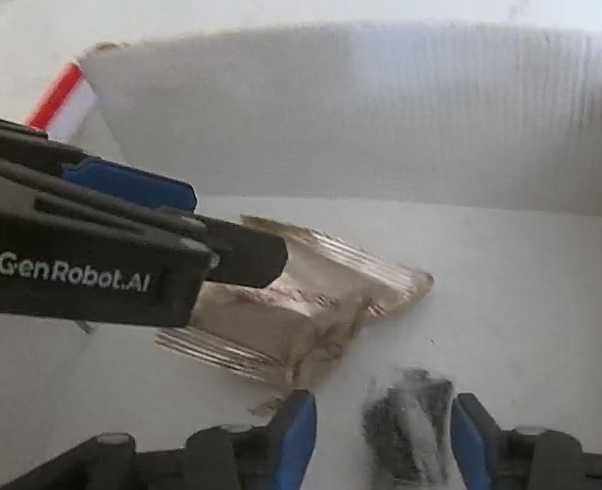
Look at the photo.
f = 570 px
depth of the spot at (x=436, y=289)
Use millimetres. approximately 268 mm
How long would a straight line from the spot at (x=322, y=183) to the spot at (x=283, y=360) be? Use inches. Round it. approximately 4 in
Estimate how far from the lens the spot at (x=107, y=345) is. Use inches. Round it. approximately 12 in
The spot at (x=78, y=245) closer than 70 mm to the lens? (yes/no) no
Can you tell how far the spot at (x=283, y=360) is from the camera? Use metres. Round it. approximately 0.24 m
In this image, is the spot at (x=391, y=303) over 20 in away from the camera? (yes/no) no
